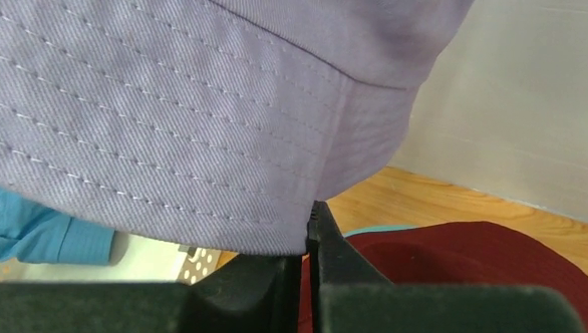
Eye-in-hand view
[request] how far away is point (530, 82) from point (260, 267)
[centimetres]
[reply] 29 cm.
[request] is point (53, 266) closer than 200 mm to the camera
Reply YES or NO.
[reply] NO.
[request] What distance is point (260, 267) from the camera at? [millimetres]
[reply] 89 mm.
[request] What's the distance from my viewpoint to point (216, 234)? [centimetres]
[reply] 9 cm.
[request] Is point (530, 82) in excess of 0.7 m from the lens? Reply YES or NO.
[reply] NO.
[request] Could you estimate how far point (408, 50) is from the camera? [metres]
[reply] 0.11 m.
